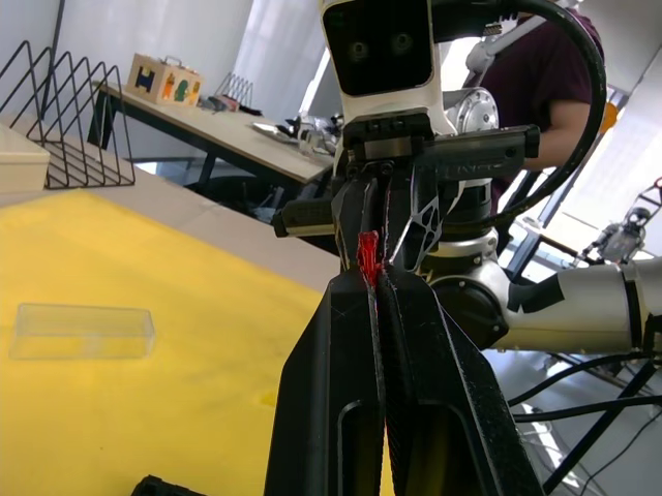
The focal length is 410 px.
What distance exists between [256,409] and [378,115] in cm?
24.3

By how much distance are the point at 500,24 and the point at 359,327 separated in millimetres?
155

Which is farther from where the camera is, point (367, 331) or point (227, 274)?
point (227, 274)

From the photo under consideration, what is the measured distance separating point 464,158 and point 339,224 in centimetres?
6.5

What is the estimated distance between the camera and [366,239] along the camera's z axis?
102mm

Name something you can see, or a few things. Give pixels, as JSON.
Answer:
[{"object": "clear cover", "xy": [83, 330]}, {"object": "maroon shirt", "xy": [574, 72]}]

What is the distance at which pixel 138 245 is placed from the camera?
467 millimetres

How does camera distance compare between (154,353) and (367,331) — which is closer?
(367,331)

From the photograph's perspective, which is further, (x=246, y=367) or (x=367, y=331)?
(x=246, y=367)

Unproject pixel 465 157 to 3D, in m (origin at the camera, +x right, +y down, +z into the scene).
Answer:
(0.054, -0.036, 0.164)

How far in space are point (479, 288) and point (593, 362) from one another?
0.14 metres

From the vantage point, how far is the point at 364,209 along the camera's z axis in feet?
0.46

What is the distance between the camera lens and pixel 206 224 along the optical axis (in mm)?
630

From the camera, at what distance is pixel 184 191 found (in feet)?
2.38

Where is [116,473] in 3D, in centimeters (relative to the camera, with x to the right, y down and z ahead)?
(-12.3, 13.1, 23.1)

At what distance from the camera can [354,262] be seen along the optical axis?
117 millimetres

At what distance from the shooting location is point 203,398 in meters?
0.30

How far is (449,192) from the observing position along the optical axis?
177 mm
